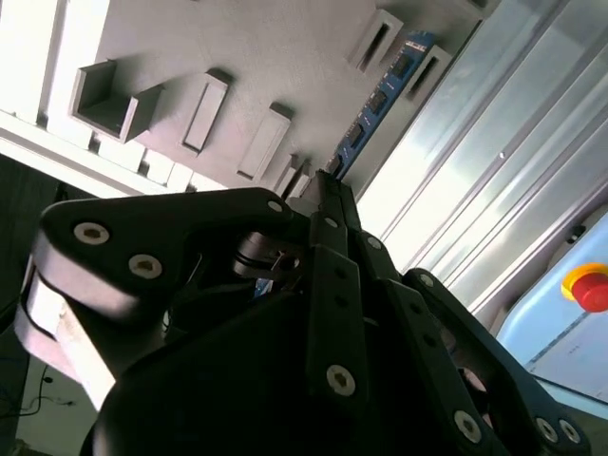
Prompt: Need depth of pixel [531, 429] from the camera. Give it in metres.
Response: 0.082 m

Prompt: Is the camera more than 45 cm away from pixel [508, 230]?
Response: nope

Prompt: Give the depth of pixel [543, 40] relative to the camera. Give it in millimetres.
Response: 240 mm

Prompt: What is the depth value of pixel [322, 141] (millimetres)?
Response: 273 mm

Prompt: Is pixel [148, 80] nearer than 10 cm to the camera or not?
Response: nope

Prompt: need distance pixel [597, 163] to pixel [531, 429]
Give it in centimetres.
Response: 27.6 cm

